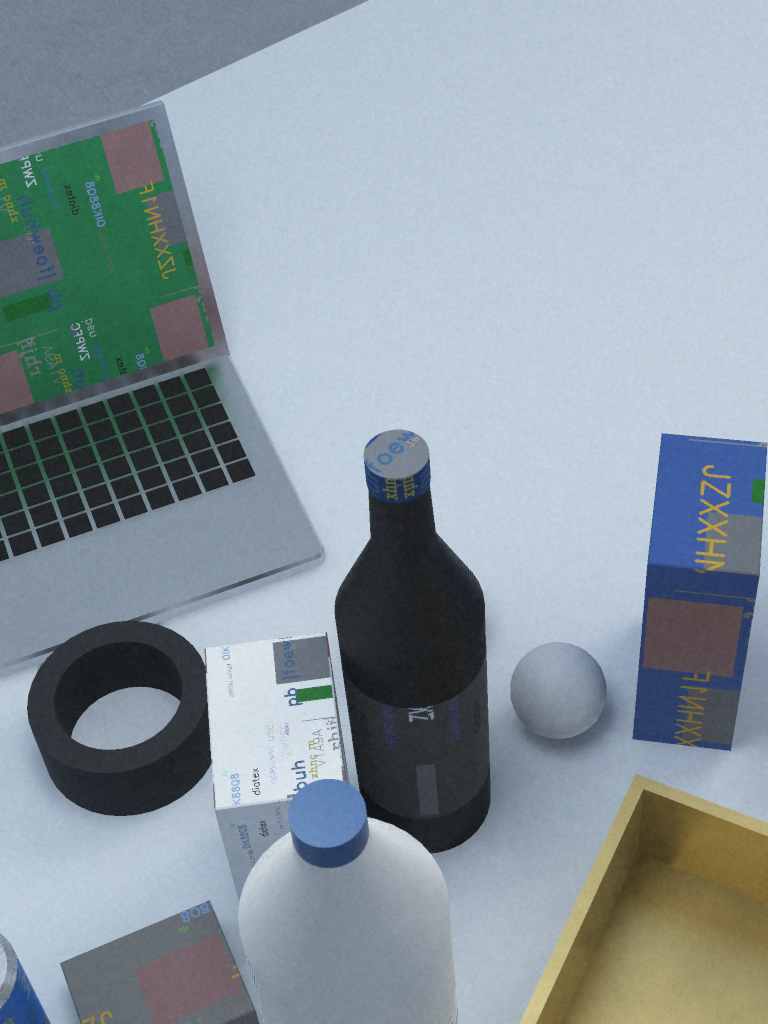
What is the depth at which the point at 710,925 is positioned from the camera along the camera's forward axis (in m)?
0.960

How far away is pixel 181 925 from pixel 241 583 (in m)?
0.248

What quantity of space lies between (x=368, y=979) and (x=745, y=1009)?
1.033ft

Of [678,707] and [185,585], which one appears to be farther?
[185,585]

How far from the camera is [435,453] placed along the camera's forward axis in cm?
119.8

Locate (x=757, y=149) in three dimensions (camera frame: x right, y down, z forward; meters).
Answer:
(0.295, -0.286, 1.383)

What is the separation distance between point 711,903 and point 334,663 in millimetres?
274

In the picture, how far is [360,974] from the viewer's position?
69.4cm

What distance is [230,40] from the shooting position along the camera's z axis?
8.475 ft

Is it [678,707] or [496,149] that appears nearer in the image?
[678,707]

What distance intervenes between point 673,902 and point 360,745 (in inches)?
7.74

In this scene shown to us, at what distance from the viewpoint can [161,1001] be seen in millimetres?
925

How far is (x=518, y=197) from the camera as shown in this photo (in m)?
1.364

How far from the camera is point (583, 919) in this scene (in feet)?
2.927

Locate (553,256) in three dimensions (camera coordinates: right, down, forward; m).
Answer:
(0.127, -0.192, 1.318)

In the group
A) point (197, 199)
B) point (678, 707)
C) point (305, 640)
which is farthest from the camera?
point (197, 199)

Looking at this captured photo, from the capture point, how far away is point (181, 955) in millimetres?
941

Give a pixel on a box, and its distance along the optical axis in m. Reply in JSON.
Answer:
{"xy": [699, 589], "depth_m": 0.921}
